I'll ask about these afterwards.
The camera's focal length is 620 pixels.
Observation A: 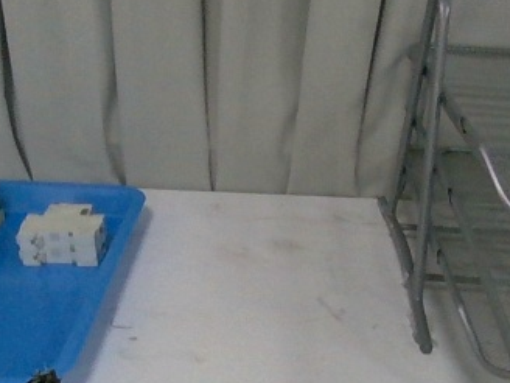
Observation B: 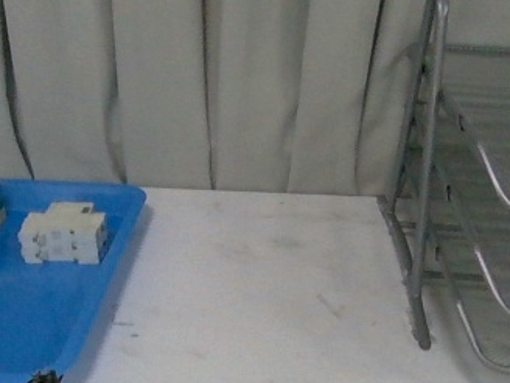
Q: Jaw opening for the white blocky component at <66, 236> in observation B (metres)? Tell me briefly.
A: The white blocky component at <66, 236> in observation B is roughly 0.082 metres across.
